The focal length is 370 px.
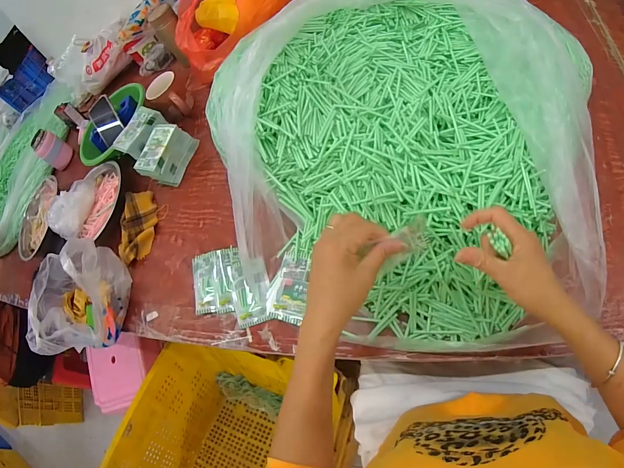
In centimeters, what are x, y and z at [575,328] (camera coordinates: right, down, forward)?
(25.7, 9.5, 28.2)

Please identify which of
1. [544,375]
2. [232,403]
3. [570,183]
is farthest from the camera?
[232,403]

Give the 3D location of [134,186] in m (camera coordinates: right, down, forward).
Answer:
(-0.430, -0.113, 0.794)

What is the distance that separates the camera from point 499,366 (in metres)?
0.50

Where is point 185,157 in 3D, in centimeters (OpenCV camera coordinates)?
(-27.4, -15.9, 72.6)

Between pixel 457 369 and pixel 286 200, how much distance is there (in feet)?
1.28

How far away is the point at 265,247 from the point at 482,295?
32.0 cm

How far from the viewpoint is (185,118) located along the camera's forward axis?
79.5cm

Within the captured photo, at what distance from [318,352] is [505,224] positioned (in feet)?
0.75

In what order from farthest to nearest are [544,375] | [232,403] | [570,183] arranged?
[232,403], [544,375], [570,183]

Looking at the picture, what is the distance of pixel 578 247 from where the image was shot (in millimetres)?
341

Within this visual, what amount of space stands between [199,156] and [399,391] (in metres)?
0.61

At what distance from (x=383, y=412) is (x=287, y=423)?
9.79 inches

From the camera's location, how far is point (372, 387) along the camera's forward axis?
59.2 cm

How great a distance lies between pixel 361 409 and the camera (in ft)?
1.94

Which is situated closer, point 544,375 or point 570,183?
point 570,183

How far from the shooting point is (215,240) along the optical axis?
0.63 meters

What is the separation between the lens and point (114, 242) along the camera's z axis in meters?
0.75

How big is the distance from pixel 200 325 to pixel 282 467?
0.992 feet

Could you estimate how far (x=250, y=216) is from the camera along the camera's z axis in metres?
0.52

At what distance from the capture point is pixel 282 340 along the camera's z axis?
0.52 m

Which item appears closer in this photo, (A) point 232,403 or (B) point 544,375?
(B) point 544,375
